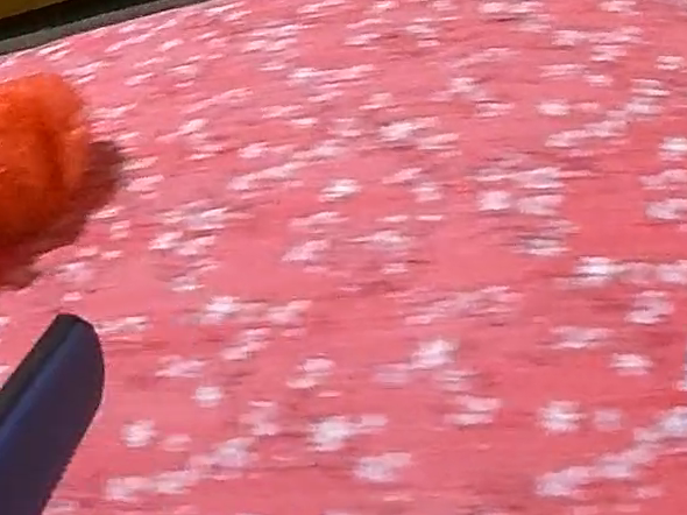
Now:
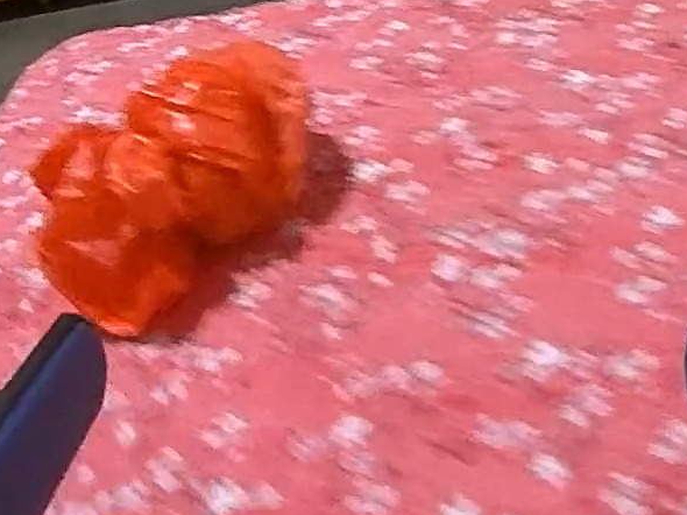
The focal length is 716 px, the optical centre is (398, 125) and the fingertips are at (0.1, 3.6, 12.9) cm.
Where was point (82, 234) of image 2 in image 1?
out of view
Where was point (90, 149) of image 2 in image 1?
out of view
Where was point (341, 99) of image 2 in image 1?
[115, 112]
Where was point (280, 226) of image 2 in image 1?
[50, 220]
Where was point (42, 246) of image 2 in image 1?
out of view
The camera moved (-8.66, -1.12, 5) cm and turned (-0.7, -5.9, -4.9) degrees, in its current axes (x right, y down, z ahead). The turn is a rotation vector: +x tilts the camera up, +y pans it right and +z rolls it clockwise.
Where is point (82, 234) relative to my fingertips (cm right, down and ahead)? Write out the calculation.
In image 1: out of view, so can't triangulate
Depth by eye ~ 22.4 cm
Right of the camera ~ -10.7 cm
Down from the camera ~ 3.7 cm
From the fingertips = (right, down, depth) - fingertips = (-10.7, 3.7, 22.4) - (0.1, 3.6, 12.9) = (-10.8, 0.1, 9.5) cm
If I closed now, would that point be between the fingertips? no
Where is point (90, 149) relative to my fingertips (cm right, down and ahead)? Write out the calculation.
In image 1: out of view, so can't triangulate
Depth by eye ~ 23.2 cm
Right of the camera ~ -10.7 cm
Down from the camera ~ 0.8 cm
From the fingertips = (right, down, depth) - fingertips = (-10.7, 0.8, 23.2) - (0.1, 3.6, 12.9) = (-10.8, -2.8, 10.3) cm
If I closed now, would that point be between the fingertips? no
